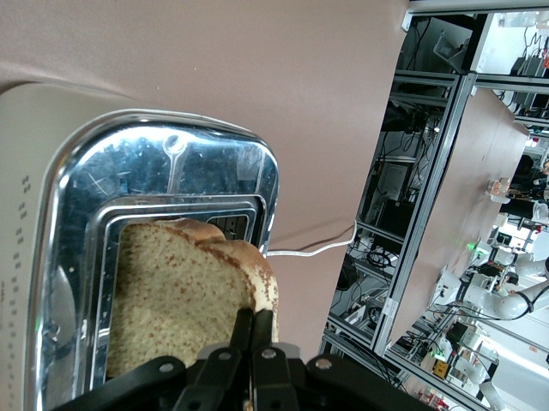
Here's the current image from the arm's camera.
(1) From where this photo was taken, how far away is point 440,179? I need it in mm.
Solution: 1223
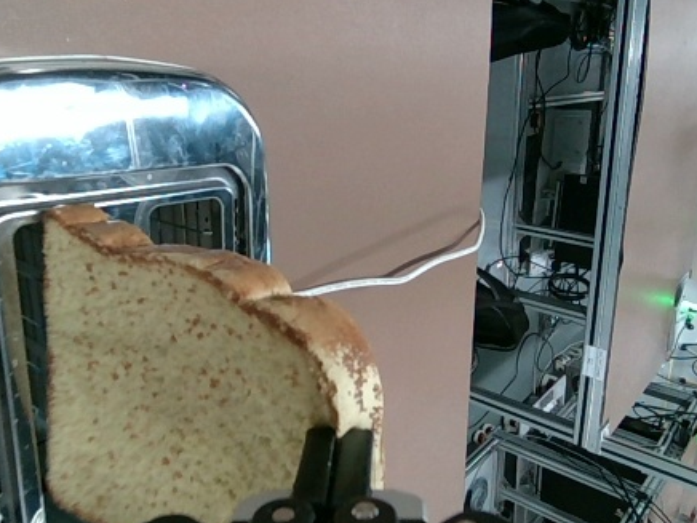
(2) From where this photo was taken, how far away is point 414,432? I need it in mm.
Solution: 796
